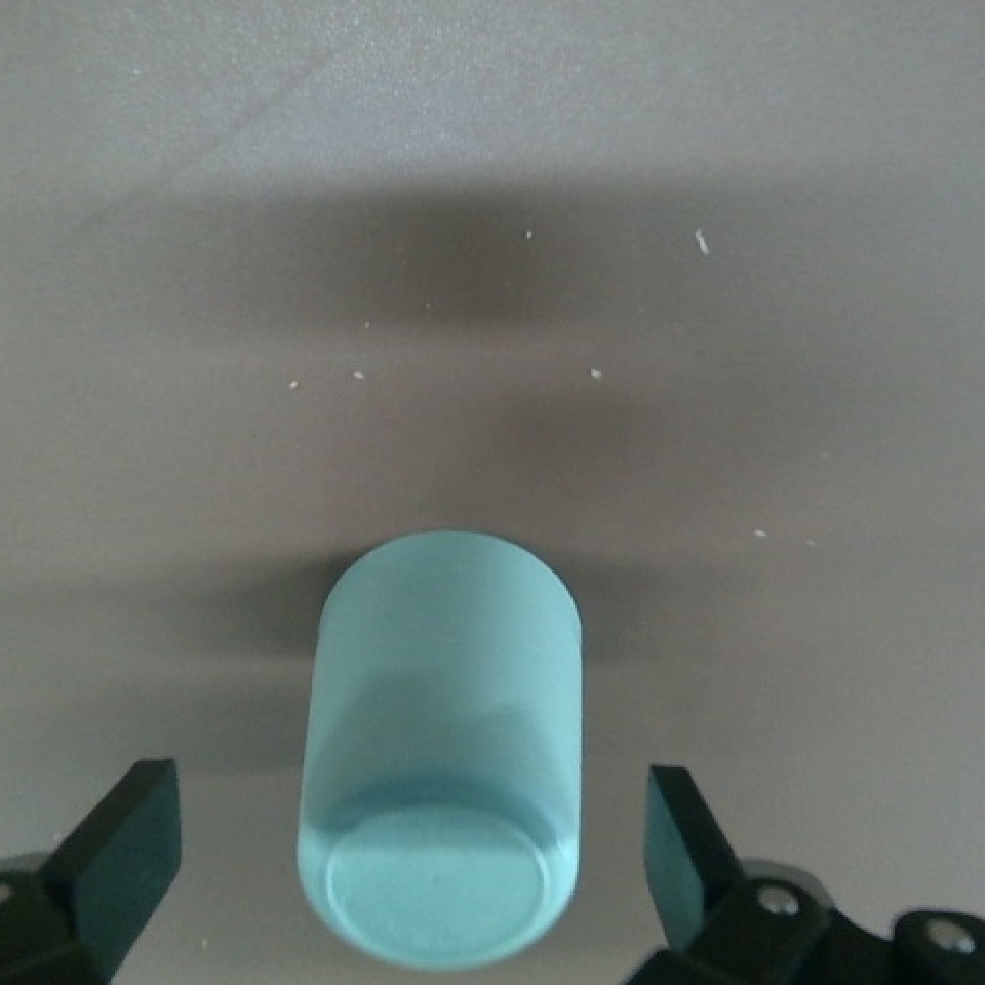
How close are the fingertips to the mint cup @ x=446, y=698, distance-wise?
I'd put it at 1.8 cm.
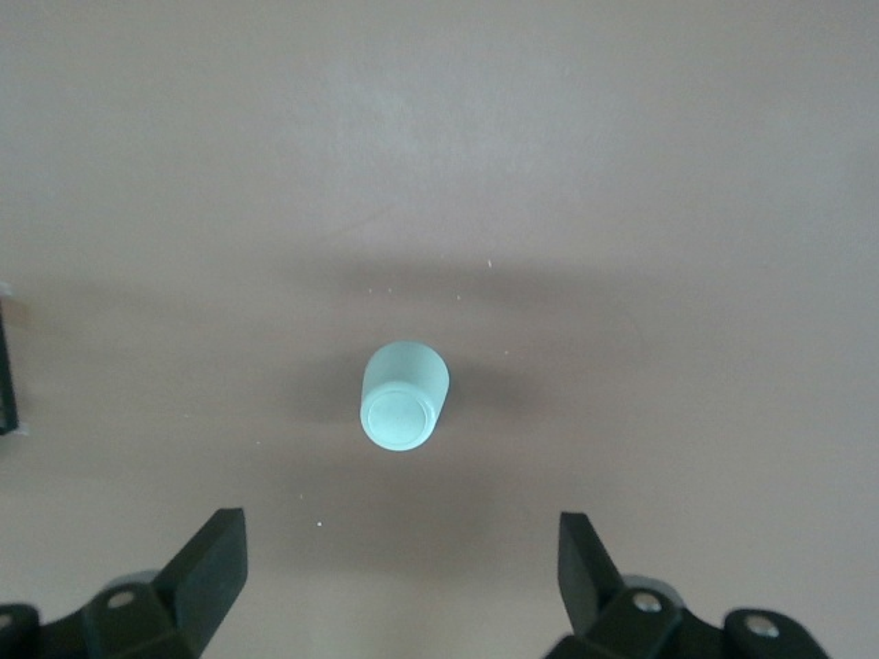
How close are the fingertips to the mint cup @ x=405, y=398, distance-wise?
I'd put it at 23.1 cm.
